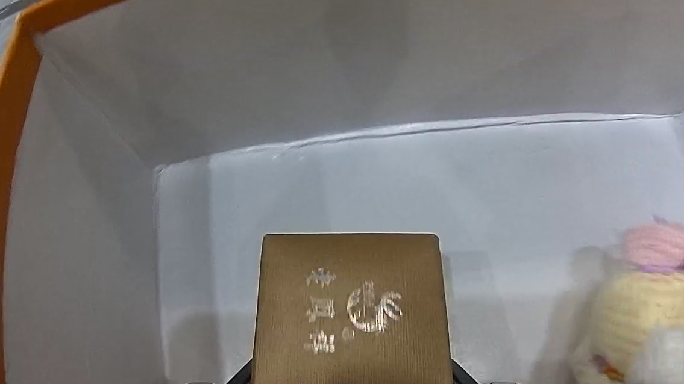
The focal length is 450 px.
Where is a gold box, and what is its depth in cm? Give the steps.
Location: (350, 324)
Opposite edges: (255, 332), (448, 332)
Size in pixels = 448 - 255 = 193 px
True size ≈ 5.3 cm
Depth = focal length * true size / size in pixels = 450 * 5.3 / 193 = 12.4 cm
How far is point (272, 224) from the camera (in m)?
0.202
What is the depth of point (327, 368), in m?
0.115
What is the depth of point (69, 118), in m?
0.144
